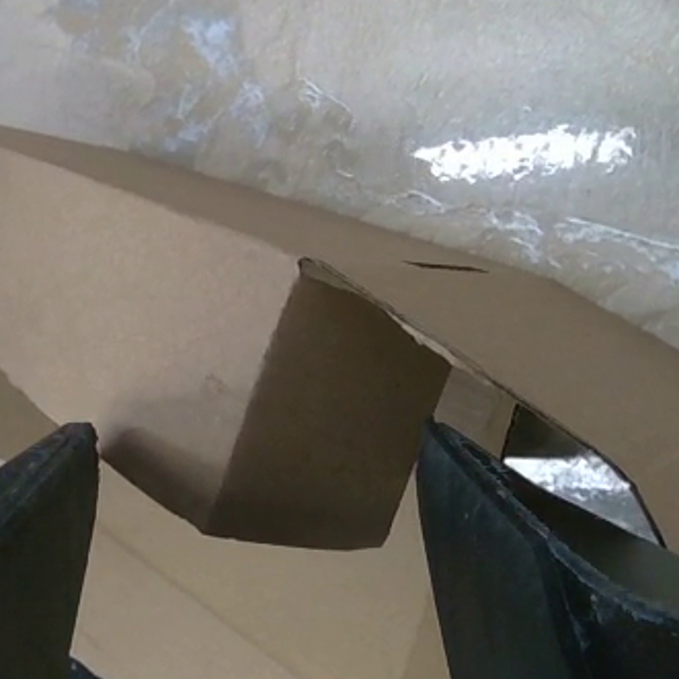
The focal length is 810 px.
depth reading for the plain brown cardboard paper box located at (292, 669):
10 inches.
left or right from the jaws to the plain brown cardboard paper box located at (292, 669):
Right.
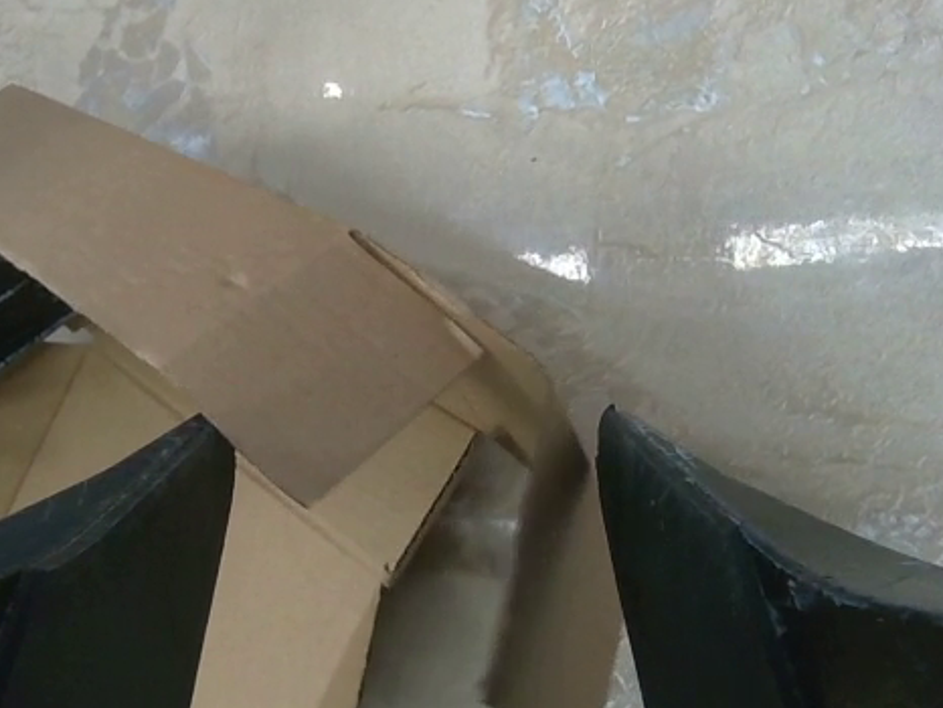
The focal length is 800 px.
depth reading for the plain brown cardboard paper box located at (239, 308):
6 inches.
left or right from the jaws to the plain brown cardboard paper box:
Left.
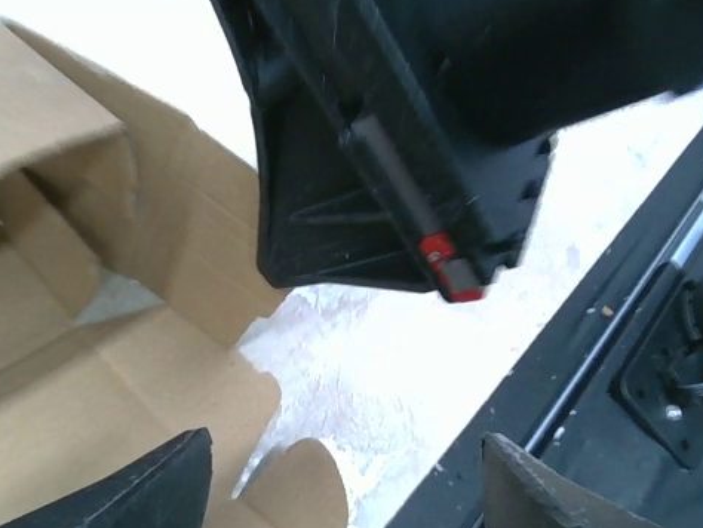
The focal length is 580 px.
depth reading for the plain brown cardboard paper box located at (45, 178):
8 inches.
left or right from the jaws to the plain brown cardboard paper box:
Left.
